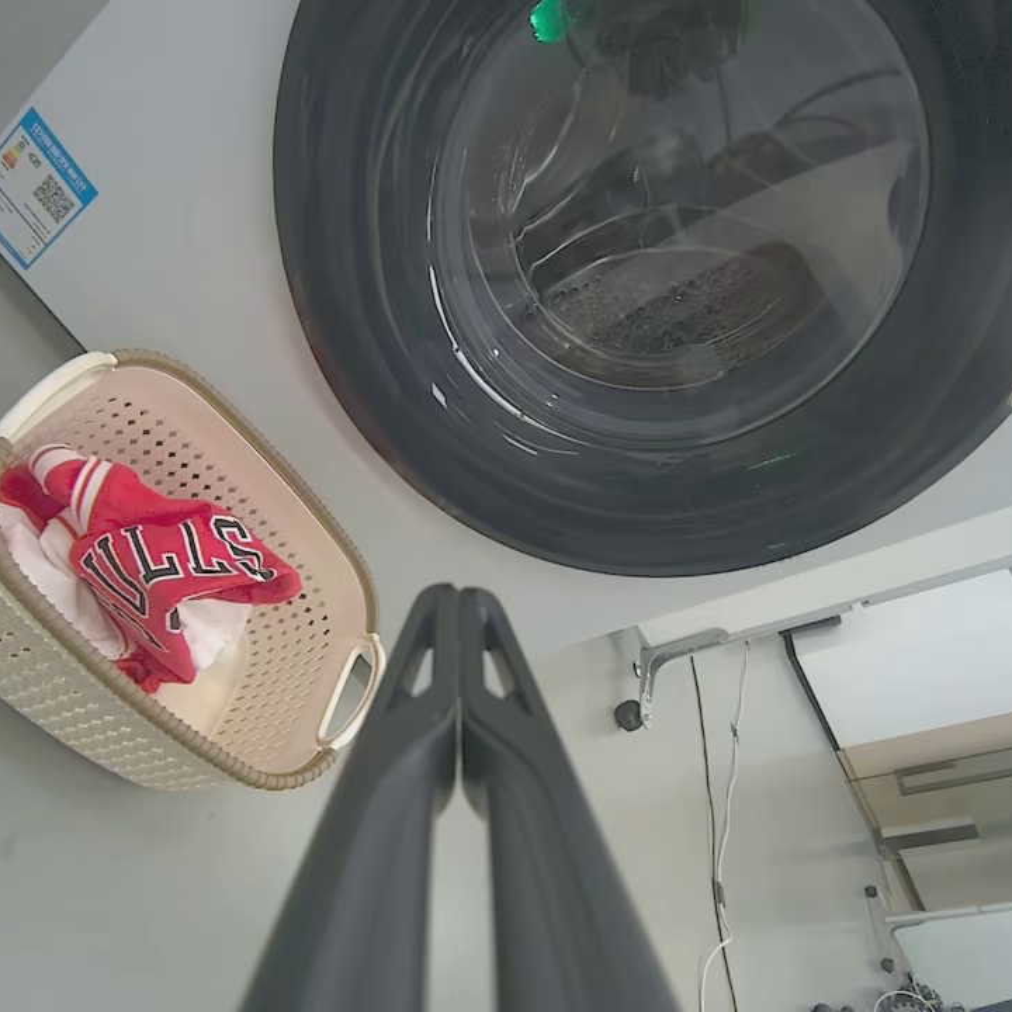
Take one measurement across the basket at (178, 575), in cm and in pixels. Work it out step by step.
True size ≈ 23.0 cm
Endpoints: (51, 731), (276, 458)
Apparent size = √((276 - 51)² + (731 - 458)²) = 354 px
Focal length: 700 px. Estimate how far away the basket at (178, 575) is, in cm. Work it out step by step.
Distance = focal length · true size / apparent size = 700 · 23.0 / 354 = 45.5 cm
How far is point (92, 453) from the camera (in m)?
0.505
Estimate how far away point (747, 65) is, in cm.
39.0
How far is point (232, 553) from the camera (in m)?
0.431
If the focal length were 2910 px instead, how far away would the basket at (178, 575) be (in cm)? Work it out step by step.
Distance = focal length · true size / apparent size = 2910 · 23.0 / 354 = 189.1 cm
